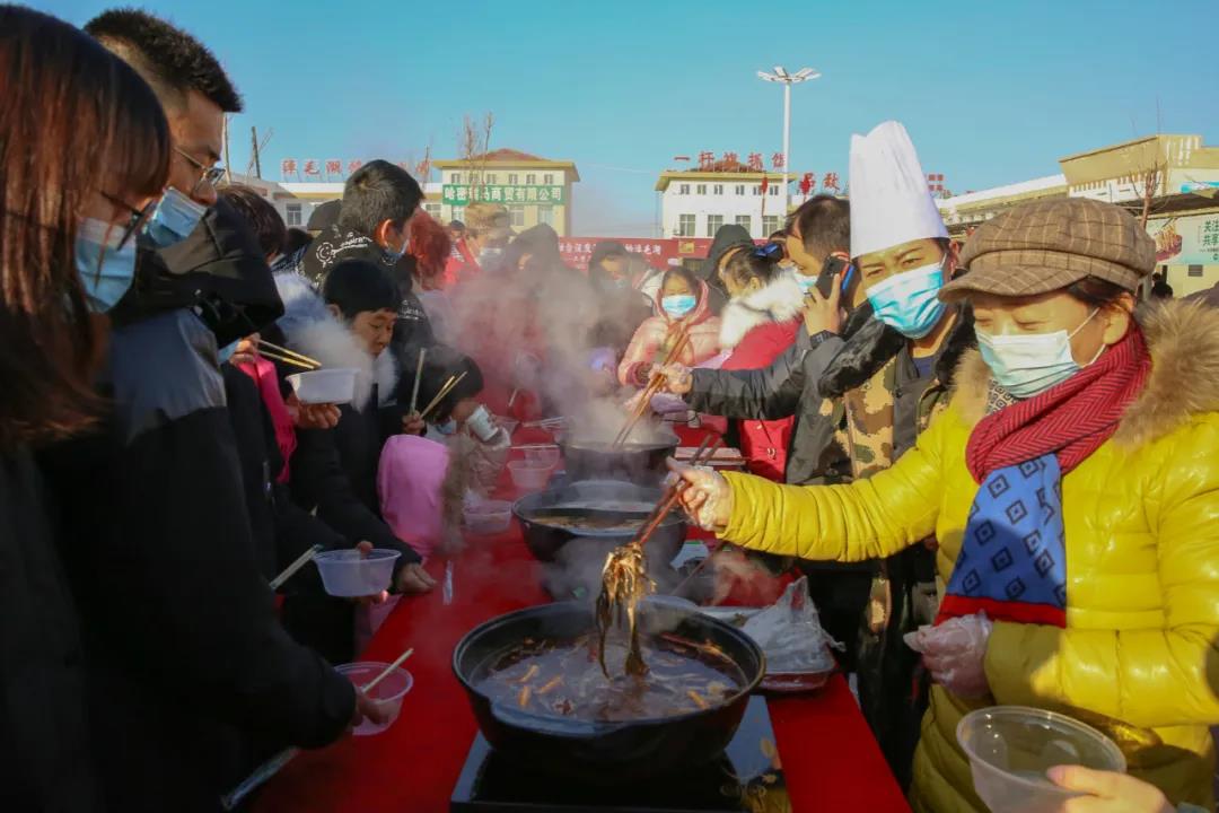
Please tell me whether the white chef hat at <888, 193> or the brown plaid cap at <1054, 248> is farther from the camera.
That's the white chef hat.
